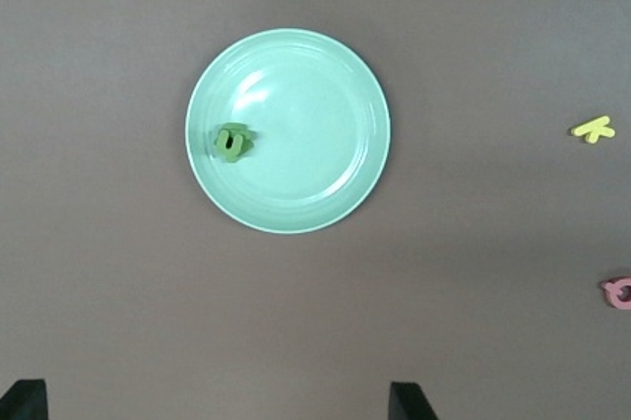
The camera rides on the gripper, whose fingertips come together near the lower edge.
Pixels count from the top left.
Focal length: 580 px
In the gripper frame, the vertical correction needed to align with the green plate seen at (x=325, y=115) is 4.2 inches up.
Measured against the claw, the green plate lies right.
The green plate lies ahead of the gripper tips, along the gripper axis, by 16.8 inches.
